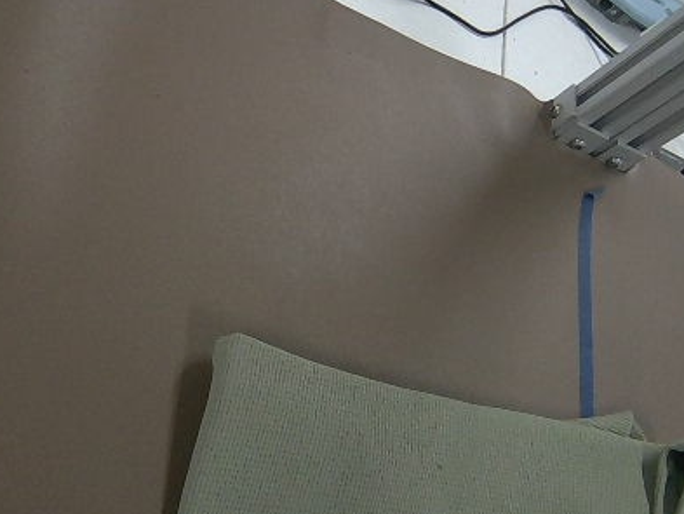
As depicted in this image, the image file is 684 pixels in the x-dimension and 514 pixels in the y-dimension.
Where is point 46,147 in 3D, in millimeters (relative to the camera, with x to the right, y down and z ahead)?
(-132, -49, 360)

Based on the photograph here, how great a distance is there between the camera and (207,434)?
344mm

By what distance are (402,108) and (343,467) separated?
214mm

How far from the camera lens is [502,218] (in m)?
0.48

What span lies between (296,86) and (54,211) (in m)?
0.15

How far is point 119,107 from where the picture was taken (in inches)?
15.18

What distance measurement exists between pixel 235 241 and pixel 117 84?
0.10 meters

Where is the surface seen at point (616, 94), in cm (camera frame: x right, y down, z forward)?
(16.5, -9.7, 48.5)

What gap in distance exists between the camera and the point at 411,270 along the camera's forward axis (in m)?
0.43

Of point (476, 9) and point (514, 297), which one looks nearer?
point (514, 297)

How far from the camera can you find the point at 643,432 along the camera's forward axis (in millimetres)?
471

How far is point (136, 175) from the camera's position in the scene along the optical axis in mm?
377

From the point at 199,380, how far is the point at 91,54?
166mm

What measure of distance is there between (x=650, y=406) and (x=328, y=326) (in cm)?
21.5

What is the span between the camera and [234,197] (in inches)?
15.65

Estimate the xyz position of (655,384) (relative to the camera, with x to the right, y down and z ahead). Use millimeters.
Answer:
(189, 77, 491)

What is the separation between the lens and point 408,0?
0.68 m

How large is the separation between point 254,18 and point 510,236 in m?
0.19

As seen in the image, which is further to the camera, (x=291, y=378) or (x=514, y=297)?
(x=514, y=297)

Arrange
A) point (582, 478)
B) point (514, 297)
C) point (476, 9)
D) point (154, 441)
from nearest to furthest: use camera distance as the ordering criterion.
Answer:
point (154, 441), point (582, 478), point (514, 297), point (476, 9)

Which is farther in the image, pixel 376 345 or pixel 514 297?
pixel 514 297

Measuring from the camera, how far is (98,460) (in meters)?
0.32

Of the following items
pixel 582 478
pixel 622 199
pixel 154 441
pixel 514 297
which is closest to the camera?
pixel 154 441
